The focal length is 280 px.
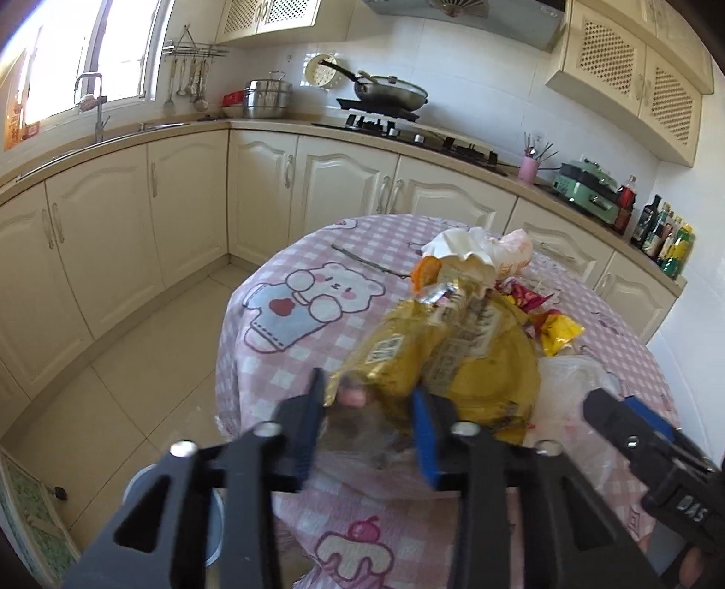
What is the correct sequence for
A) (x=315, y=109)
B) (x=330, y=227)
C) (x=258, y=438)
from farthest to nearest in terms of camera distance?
(x=315, y=109)
(x=330, y=227)
(x=258, y=438)

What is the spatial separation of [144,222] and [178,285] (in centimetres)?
39.6

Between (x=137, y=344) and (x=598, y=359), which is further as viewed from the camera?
(x=137, y=344)

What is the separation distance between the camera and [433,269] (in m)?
0.23

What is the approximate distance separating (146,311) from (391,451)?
1334 millimetres

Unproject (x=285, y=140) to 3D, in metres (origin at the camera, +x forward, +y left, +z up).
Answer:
(0.977, 0.303, 0.609)

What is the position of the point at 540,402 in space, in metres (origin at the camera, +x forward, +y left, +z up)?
(0.128, -0.100, -0.060)

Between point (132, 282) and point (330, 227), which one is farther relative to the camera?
point (132, 282)

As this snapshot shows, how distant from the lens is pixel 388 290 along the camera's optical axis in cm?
26.4

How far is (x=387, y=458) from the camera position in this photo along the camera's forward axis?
4.00 inches

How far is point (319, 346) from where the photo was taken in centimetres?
19.1

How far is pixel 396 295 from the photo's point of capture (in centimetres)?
26.0

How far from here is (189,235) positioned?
3.655 ft

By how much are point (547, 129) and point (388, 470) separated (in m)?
1.52

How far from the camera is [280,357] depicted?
6.93 inches

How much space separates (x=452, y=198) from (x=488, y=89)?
0.77 metres

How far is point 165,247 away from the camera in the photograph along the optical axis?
1.00 m

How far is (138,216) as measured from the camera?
31.74 inches

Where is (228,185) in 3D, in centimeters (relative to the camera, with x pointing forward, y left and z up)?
(120.3, 65.1, 53.4)

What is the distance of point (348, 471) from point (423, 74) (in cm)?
158.1

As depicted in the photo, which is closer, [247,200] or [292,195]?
[292,195]

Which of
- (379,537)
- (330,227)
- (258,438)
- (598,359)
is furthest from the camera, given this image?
(330,227)

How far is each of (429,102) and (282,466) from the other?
153.5 cm
